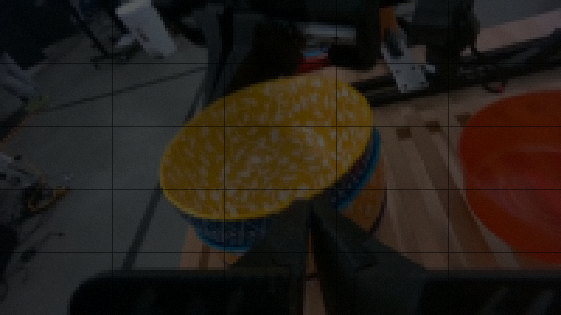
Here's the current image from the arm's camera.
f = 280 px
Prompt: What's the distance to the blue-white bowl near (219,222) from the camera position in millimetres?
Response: Around 123 millimeters.

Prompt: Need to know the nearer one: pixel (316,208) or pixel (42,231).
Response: Pixel (316,208).

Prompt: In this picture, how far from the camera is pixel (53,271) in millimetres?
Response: Around 1678 millimeters.

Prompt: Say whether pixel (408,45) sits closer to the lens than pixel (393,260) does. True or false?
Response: False.

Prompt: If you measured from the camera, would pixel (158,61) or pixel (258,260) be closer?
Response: Pixel (258,260).

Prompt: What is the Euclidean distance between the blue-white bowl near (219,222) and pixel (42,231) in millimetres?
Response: Around 2507 millimeters.

